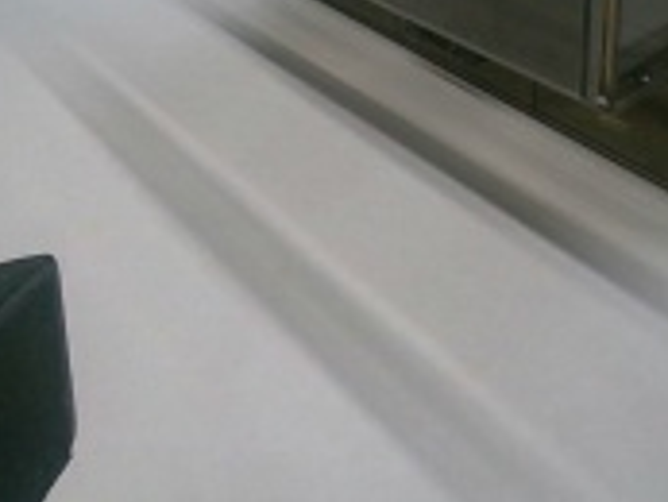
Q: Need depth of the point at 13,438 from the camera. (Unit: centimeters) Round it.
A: about 8 cm
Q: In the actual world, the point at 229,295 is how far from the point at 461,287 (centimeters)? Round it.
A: about 6 cm
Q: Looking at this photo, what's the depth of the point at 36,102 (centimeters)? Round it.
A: about 32 cm
